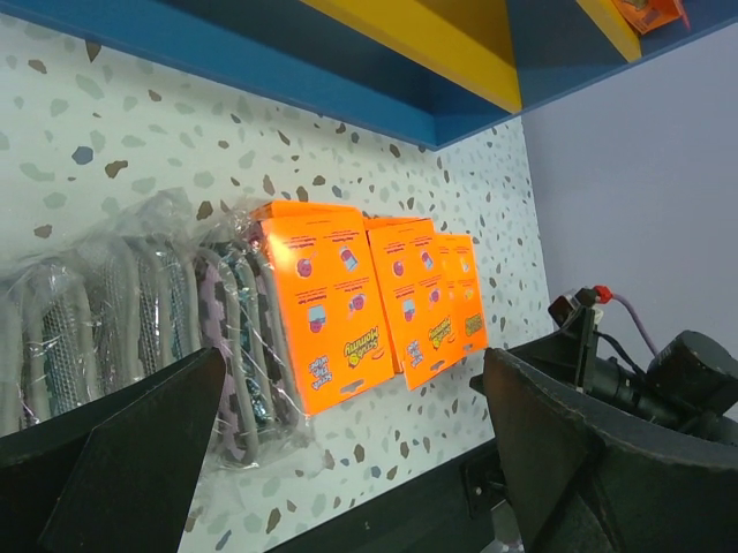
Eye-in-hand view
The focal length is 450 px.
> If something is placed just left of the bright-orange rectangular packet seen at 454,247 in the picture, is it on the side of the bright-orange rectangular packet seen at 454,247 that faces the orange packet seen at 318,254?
yes
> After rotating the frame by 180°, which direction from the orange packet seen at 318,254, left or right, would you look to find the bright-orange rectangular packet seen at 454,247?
left
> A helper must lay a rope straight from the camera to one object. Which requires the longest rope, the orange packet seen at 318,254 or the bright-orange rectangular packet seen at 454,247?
the bright-orange rectangular packet
